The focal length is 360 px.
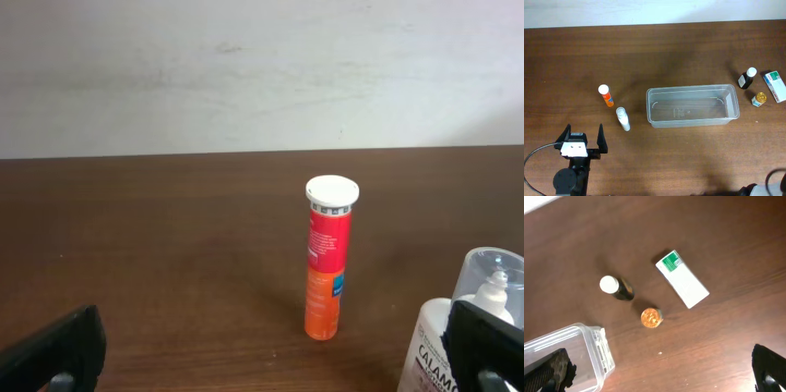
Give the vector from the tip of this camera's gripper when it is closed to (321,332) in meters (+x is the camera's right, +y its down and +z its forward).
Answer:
(0.046, 0.079, 0.194)

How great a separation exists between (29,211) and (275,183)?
0.341 meters

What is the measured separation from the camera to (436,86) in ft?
1.921

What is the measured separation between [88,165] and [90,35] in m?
0.207

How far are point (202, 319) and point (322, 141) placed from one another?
41.2cm

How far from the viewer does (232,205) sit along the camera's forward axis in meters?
0.485

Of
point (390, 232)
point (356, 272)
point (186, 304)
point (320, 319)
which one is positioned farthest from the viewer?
point (390, 232)

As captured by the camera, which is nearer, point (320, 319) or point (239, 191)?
point (320, 319)

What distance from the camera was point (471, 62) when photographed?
56.7 centimetres

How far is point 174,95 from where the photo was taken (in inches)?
23.37

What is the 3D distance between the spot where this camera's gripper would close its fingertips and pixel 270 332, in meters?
0.223

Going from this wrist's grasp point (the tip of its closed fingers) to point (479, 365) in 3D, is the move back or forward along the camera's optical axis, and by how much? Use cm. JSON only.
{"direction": "back", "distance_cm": 1.7}

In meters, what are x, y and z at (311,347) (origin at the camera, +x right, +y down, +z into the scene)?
(0.041, 0.124, 0.287)

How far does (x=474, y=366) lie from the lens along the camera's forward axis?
80 millimetres

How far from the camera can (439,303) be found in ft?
0.655

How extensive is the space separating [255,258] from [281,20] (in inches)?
14.56

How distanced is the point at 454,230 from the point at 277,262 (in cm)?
22.0

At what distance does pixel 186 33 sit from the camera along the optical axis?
1.796ft

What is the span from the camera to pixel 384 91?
591 mm

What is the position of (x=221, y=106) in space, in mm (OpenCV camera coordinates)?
(-68, -152, 602)

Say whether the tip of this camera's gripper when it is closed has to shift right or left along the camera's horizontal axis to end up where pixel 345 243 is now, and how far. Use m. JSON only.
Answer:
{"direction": "right", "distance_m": 0.055}

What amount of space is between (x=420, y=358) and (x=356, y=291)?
0.133 metres

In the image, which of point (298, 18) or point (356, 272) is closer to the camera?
point (356, 272)

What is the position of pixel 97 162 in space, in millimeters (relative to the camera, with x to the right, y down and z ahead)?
(-283, -57, 624)

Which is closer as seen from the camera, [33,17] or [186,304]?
[186,304]

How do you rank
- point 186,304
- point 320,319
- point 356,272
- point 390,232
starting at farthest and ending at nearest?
point 390,232
point 356,272
point 186,304
point 320,319

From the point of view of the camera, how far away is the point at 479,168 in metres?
0.557
